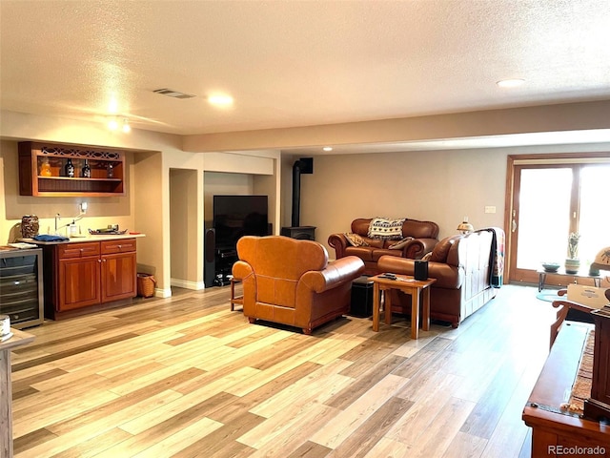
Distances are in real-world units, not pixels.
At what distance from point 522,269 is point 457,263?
346 cm

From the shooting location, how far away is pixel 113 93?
372 cm

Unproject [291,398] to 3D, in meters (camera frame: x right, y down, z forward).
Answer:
(-0.10, 1.23, 3.24)

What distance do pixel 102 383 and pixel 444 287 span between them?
3.50m

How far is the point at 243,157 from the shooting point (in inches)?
300

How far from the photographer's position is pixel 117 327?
193 inches

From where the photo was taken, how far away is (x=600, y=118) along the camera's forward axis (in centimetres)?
375

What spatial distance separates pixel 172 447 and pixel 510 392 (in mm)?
2448

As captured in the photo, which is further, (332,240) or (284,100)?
(332,240)

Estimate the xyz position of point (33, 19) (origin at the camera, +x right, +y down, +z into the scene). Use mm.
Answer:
(-1300, -1003, 2139)

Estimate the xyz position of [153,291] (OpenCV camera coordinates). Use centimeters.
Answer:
(-218, 90, 642)

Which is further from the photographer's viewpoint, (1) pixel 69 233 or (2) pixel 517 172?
(2) pixel 517 172

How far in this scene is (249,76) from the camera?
3133 mm

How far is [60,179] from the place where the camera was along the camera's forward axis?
5422mm

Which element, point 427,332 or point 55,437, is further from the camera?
point 427,332

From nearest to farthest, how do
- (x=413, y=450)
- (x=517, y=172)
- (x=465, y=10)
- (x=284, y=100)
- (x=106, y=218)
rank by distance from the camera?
(x=465, y=10) → (x=413, y=450) → (x=284, y=100) → (x=106, y=218) → (x=517, y=172)

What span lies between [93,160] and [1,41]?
11.4ft

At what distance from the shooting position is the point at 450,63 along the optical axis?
2748 millimetres

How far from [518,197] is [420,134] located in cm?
385

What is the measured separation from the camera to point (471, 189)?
792cm

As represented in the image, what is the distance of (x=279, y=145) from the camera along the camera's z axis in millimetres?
5520

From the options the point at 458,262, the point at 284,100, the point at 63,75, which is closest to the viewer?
the point at 63,75

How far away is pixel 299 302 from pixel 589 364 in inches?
122
